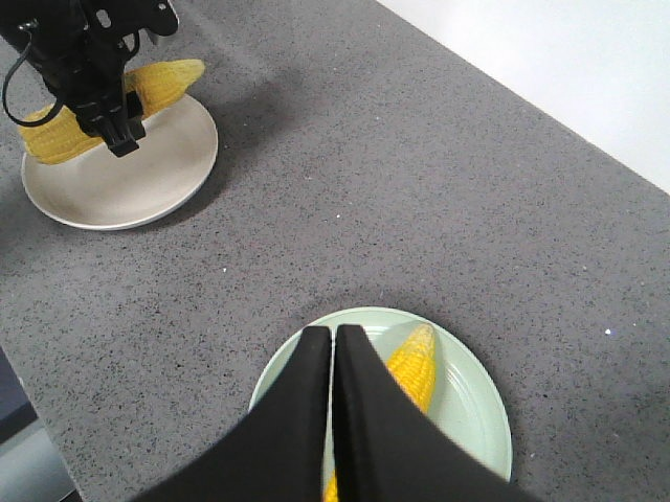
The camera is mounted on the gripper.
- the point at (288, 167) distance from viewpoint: 56.3 cm.
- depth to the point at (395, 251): 50.6 cm.
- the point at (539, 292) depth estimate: 48.4 cm.
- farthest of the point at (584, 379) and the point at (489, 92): The point at (489, 92).
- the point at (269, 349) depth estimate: 45.2 cm.
